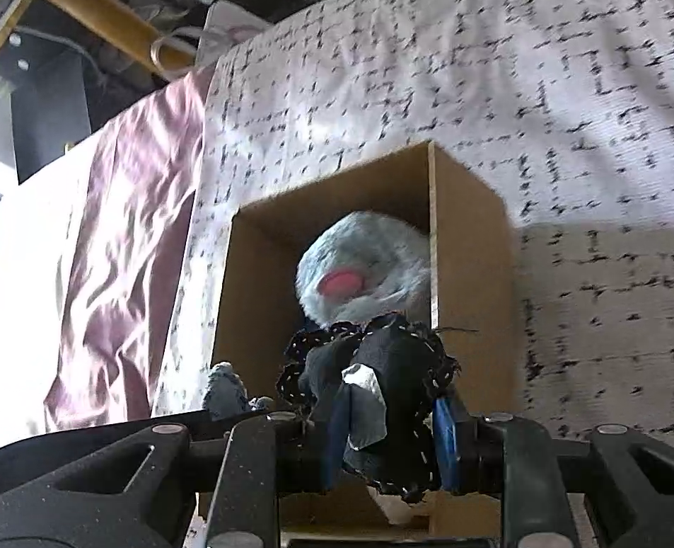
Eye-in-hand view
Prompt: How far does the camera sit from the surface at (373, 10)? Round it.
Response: 0.47 meters.

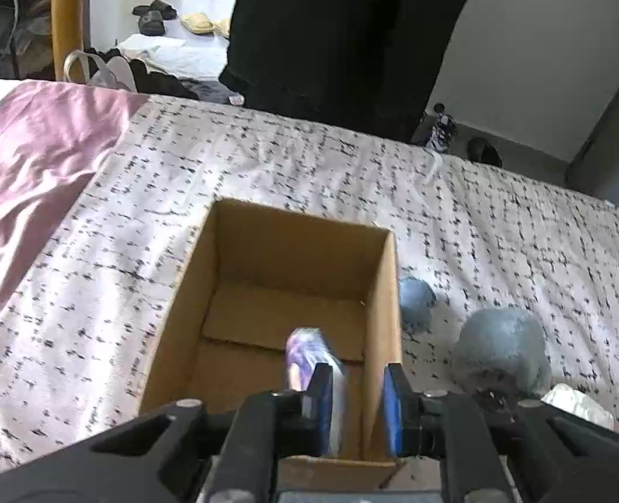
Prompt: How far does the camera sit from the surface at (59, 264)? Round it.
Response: 0.40 meters.

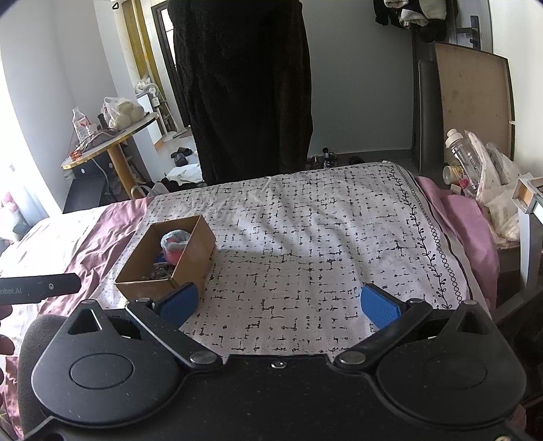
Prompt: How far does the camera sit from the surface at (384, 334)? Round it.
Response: 0.07 meters.

